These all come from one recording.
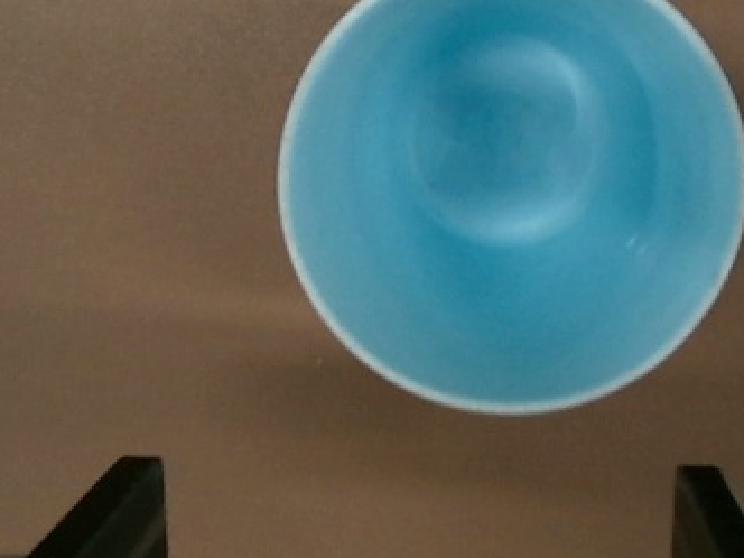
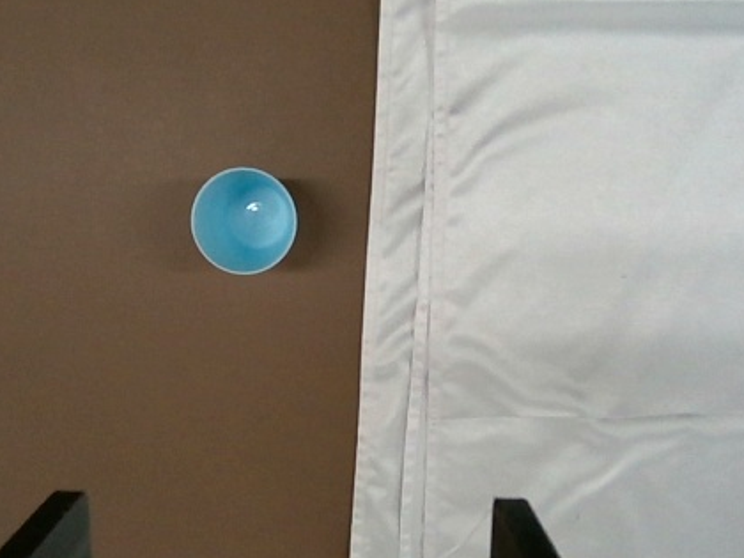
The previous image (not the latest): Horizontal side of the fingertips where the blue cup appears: right
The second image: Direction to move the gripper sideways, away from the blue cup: right.
